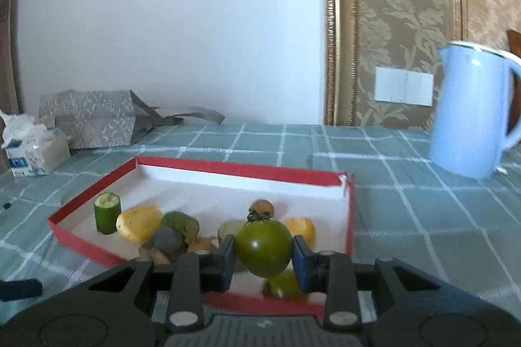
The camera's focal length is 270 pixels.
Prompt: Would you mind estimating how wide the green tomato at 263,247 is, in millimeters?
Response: 30

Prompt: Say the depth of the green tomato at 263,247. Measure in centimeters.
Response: 12.5

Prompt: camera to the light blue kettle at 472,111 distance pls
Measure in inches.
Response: 14.0

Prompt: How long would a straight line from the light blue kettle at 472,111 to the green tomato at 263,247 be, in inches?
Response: 17.6

